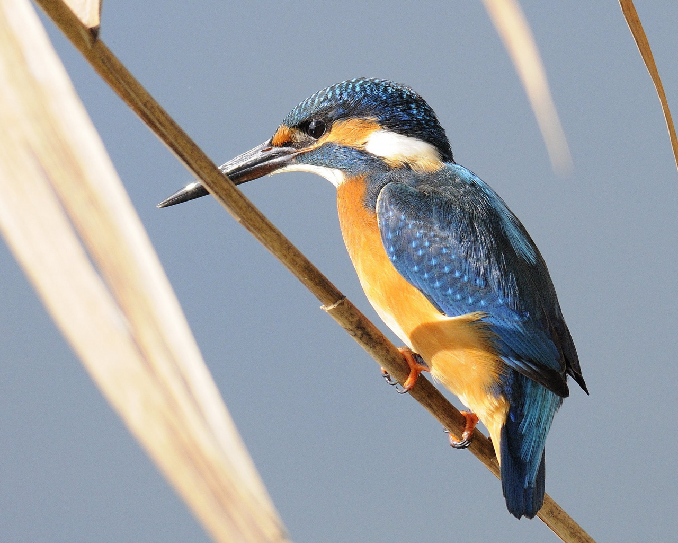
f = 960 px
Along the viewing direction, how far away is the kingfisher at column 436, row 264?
0.244 m
